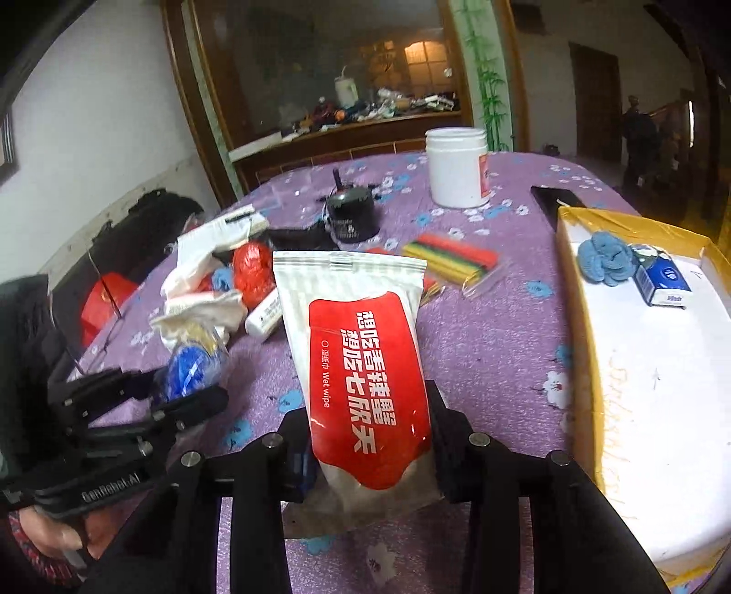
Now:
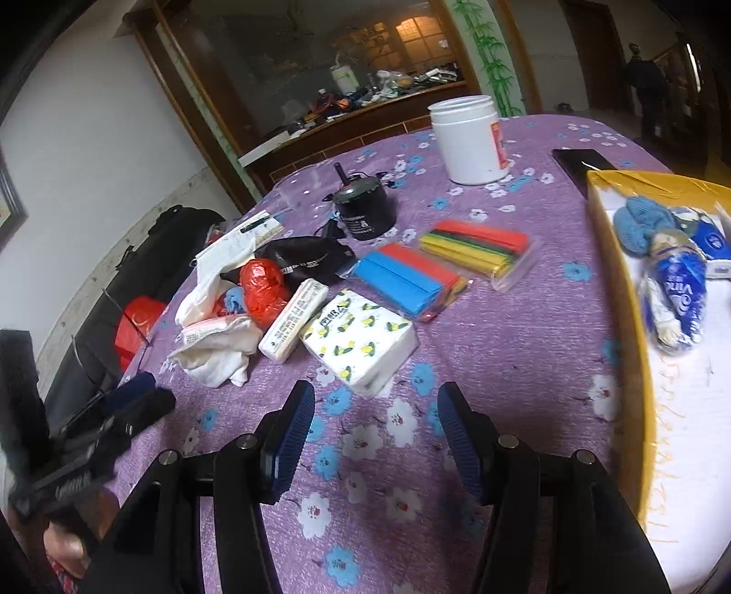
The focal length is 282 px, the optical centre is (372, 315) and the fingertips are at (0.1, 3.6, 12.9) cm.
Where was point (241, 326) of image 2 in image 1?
[232, 300]
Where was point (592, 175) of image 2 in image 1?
[563, 210]
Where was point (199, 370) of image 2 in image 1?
[179, 341]
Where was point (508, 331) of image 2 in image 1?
[474, 330]
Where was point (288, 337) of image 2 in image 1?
[276, 316]
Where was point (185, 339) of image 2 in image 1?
[167, 309]
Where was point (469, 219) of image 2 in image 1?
[448, 236]
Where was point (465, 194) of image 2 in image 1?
[446, 215]
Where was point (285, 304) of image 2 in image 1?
[274, 286]
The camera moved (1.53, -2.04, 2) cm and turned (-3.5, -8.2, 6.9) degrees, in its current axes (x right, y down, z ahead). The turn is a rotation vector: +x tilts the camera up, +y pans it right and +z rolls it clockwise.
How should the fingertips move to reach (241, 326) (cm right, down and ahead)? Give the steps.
Match in image 1: (232, 300)
Lens distortion: too large to triangulate
Estimated depth ≈ 19.0 cm
Right of the camera ≈ -9.6 cm
Down from the camera ≈ 0.8 cm
From the fingertips = (right, down, depth) - fingertips = (-9.6, 0.8, 19.0) - (0.1, 3.6, 12.9) = (-9.7, -2.8, 6.1) cm
If I closed now, would that point be between the fingertips? no
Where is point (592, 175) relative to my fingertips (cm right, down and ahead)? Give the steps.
Match in image 1: (563, 210)
Lens distortion: too large to triangulate
Estimated depth ≈ 17.1 cm
Right of the camera ≈ 19.7 cm
Down from the camera ≈ -12.6 cm
From the fingertips = (right, down, depth) - fingertips = (19.7, -12.6, 17.1) - (0.1, 3.6, 12.9) = (19.6, -16.2, 4.2) cm
If I closed now, would that point be between the fingertips? no
